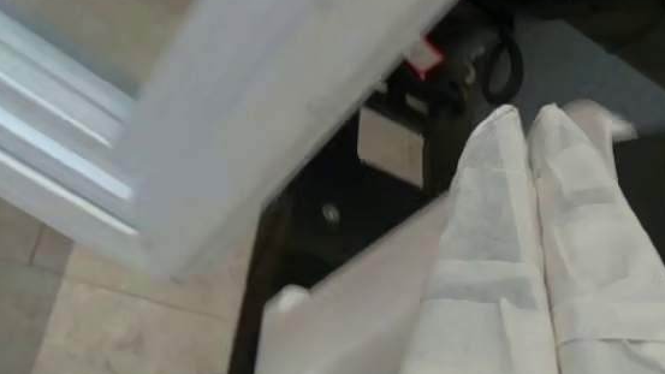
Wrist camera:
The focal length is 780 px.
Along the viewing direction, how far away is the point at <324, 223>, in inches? It's 19.7 in away.
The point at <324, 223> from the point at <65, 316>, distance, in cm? Roughly 112.3 cm.
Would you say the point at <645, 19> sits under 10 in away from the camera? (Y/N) N
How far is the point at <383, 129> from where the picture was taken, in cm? 57.7 cm from the camera.
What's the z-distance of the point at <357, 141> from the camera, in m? Roughly 0.555 m from the viewpoint.
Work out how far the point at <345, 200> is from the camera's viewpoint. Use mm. It's about 519 mm away.
